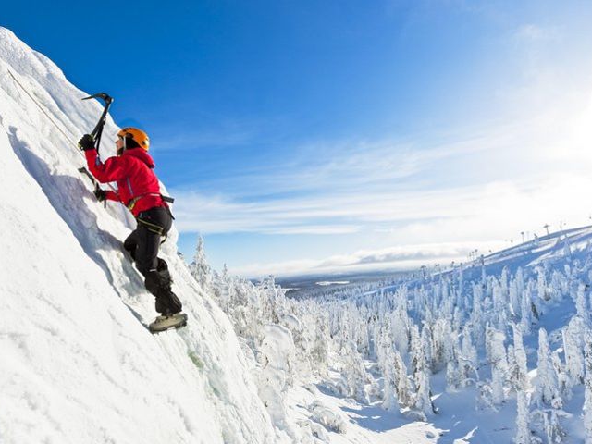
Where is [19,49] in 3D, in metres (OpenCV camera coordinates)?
(-6.07, -3.79, 8.47)

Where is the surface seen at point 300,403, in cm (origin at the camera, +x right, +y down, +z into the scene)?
(40, 1857, 3943)

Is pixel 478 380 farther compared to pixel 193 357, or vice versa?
pixel 478 380

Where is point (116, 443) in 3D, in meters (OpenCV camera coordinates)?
(-1.42, 1.75, 3.05)

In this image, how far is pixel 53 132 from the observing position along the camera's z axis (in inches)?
265

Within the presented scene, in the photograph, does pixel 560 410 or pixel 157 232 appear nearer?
pixel 157 232

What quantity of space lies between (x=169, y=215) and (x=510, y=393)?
82.7m

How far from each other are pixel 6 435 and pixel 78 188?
462 centimetres

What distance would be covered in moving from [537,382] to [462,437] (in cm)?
1932

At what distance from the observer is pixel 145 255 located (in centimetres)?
588

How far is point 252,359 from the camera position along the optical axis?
2255cm

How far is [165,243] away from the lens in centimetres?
866

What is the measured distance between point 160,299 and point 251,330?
48.0 metres

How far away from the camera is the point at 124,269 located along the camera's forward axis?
6.02 metres

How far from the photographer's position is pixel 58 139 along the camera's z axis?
22.2 ft

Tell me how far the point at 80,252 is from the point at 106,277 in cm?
83

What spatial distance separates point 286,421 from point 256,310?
45.9m

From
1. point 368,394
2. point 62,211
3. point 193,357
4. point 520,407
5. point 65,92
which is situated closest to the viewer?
point 62,211

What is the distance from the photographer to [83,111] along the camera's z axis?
8.84 metres

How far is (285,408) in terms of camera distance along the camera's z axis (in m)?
11.8

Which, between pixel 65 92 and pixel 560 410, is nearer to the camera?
pixel 65 92

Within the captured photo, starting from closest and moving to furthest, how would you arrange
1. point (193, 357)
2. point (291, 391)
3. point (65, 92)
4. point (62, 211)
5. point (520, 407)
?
point (62, 211)
point (193, 357)
point (65, 92)
point (291, 391)
point (520, 407)

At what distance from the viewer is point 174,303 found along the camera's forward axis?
5.83m
